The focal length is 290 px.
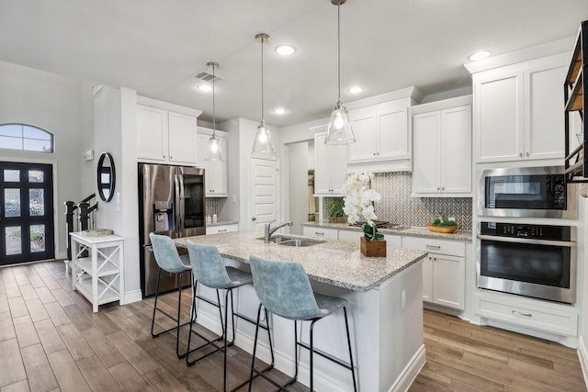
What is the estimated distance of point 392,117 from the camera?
382cm

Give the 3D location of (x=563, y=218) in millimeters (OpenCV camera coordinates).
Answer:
(2317, 189, 2521)

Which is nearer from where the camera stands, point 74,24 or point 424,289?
point 74,24

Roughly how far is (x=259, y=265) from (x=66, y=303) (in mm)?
3455

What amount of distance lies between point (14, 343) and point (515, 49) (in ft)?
17.5

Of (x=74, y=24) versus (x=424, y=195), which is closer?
(x=74, y=24)

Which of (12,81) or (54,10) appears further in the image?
(12,81)

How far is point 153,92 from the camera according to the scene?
3764 millimetres

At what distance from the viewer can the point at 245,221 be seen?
16.9ft

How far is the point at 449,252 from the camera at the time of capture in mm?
3160

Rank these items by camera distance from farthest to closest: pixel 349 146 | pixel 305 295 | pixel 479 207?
pixel 349 146
pixel 479 207
pixel 305 295

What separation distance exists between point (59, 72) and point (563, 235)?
511cm

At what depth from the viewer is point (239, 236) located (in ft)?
10.3

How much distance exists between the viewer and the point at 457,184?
3.37 meters

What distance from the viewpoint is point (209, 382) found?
2.14m

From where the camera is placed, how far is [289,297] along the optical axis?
1.59 m

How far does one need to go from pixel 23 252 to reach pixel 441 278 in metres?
7.53

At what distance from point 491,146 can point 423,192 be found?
94cm

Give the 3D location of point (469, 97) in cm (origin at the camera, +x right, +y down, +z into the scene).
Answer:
(194, -109, 325)

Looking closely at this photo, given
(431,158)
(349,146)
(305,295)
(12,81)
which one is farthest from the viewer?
(12,81)

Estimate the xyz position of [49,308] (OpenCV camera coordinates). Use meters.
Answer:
(-2.93, 1.35, 3.51)

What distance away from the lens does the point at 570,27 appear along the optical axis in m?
2.34

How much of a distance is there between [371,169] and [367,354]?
2.72 meters
